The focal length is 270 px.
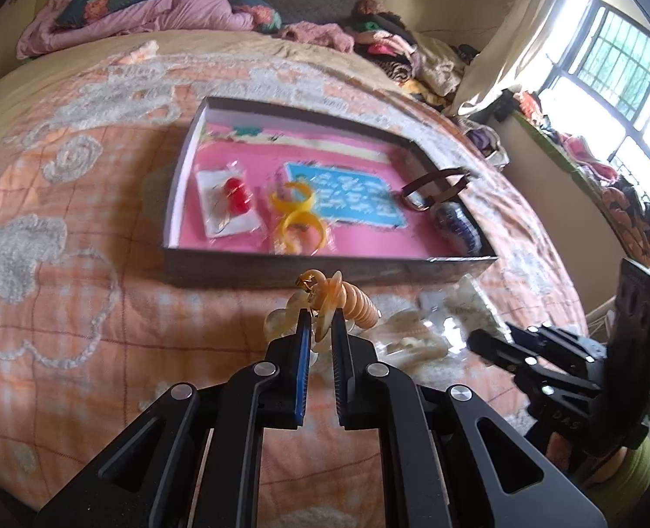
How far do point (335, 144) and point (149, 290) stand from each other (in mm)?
281

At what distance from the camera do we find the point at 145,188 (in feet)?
0.61

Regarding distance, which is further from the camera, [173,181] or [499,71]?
[499,71]

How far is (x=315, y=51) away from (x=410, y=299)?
1177mm

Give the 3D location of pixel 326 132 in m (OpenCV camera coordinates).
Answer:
(0.003, -0.170, 0.320)

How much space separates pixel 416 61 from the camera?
127.3 cm

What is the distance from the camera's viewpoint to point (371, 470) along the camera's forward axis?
12.8 centimetres

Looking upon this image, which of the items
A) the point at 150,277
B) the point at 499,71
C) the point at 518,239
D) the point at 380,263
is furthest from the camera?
the point at 499,71

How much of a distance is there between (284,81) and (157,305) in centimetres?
52.7

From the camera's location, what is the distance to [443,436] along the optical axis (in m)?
0.06

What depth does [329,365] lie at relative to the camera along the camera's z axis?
15.6cm

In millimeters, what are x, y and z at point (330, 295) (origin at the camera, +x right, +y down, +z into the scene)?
(3, 14, 120)

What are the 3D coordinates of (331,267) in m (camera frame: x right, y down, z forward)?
(0.004, 0.002, 0.169)

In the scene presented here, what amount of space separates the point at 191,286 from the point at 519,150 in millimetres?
2015

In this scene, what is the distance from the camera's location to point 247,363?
14.4 cm

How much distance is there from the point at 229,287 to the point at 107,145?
0.22 metres

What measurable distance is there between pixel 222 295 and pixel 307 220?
8.7 centimetres

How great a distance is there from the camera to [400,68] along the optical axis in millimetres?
1255

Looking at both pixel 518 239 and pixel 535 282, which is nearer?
pixel 535 282

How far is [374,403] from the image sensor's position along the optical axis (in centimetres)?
6.9

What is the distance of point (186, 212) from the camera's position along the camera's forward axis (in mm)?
183

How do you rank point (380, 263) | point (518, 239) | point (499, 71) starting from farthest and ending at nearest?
point (499, 71)
point (518, 239)
point (380, 263)

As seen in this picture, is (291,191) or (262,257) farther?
(291,191)
